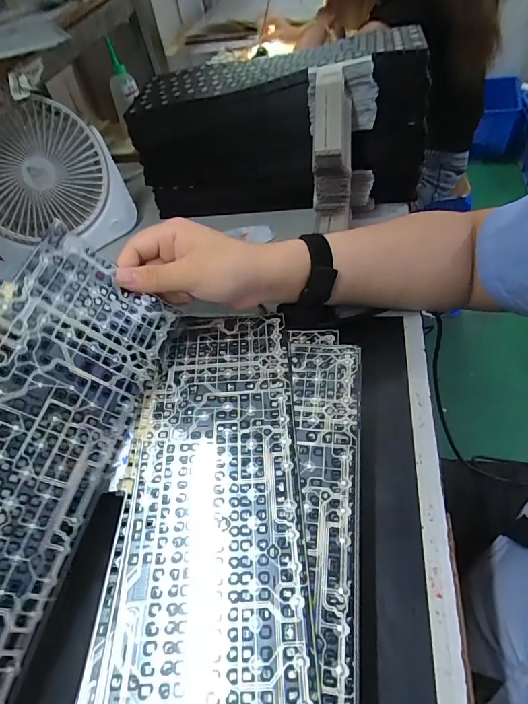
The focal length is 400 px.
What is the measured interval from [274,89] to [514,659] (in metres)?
0.610

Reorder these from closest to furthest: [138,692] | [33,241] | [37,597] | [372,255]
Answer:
1. [138,692]
2. [37,597]
3. [372,255]
4. [33,241]

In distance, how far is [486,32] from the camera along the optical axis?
92.1 cm

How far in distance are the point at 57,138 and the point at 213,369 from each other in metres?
0.390

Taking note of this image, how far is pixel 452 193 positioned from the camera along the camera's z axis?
1.243 meters

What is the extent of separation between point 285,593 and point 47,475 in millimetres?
173

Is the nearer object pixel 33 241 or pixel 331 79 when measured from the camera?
pixel 331 79

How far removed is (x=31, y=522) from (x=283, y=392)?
7.77 inches

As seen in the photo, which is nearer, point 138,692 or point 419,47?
point 138,692

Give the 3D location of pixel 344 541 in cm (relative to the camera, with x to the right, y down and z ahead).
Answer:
(5.2, 12.3, 25.8)

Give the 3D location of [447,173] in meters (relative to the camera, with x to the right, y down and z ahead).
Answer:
(0.549, -0.535, 1.185)

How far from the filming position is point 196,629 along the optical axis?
236 mm

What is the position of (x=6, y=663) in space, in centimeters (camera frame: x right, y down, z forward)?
(-15.4, 18.6, 23.6)

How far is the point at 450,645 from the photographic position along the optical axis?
0.246 meters

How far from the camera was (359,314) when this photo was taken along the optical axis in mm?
421

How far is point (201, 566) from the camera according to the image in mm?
256

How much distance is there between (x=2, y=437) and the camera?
0.821 feet

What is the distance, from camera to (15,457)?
0.833 ft

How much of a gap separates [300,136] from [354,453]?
40.6cm

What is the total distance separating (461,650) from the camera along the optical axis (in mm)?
243

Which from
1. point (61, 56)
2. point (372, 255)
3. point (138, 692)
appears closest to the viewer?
point (138, 692)

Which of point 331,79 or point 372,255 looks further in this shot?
point 331,79

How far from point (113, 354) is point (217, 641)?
204 millimetres
